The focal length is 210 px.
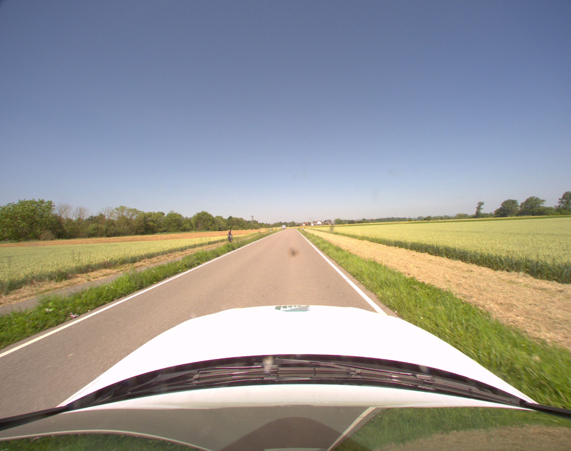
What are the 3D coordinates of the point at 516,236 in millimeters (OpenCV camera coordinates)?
(18470, 967, 17382)

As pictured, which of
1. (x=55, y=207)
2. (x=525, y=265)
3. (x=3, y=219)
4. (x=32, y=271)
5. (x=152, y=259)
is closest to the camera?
(x=525, y=265)

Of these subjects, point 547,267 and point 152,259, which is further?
point 152,259

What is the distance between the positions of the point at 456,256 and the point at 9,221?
109m

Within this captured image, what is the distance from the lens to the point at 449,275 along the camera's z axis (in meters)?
7.10

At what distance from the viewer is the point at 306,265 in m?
7.91

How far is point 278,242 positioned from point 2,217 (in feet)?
322

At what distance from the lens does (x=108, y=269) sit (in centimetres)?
1076

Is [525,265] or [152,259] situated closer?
[525,265]

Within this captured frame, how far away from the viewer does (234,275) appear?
22.0ft

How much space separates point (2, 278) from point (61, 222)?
331 feet

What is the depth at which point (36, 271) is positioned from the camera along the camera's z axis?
332 inches

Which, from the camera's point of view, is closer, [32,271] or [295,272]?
[295,272]

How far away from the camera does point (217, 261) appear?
32.7 ft

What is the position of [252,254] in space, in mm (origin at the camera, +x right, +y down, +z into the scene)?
(-2069, 1661, 11864)

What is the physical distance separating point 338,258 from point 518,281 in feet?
18.3

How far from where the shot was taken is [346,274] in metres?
6.43

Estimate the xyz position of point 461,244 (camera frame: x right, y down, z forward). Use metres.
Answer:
(9.37, 1.09, 11.61)

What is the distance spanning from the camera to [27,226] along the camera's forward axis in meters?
70.3

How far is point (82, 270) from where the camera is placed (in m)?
9.68

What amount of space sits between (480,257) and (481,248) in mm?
788

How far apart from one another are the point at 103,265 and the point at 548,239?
26321 mm

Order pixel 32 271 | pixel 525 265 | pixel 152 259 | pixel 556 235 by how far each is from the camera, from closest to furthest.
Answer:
pixel 525 265, pixel 32 271, pixel 152 259, pixel 556 235
